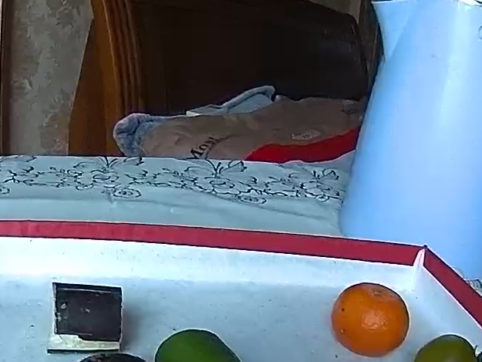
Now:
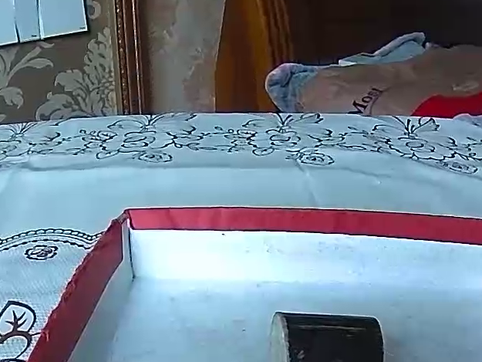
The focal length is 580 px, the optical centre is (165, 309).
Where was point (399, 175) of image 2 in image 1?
[192, 205]
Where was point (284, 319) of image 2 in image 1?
[55, 286]
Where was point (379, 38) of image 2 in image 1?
[230, 92]
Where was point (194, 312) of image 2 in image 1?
[6, 294]
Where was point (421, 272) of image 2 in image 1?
[180, 269]
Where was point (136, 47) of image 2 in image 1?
out of view
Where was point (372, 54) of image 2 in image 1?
[220, 106]
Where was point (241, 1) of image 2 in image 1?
[97, 55]
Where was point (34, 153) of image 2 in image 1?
out of view
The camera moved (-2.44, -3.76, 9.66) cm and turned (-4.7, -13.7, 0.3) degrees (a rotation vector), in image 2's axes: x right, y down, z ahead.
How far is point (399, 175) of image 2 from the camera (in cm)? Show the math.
Match in image 1: (192, 205)
Lens distortion: too large to triangulate
Depth by eye ~ 38.3 cm
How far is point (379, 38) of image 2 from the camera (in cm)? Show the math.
Match in image 1: (230, 92)
Lens distortion: too large to triangulate
Depth by eye ~ 128.1 cm
